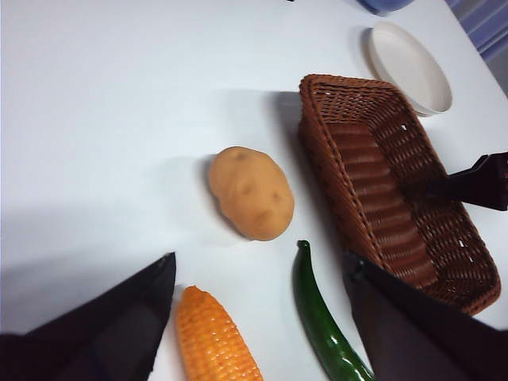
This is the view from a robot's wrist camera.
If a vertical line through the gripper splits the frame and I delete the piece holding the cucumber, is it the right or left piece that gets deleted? Right.
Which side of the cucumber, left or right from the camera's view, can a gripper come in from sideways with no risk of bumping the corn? Right.
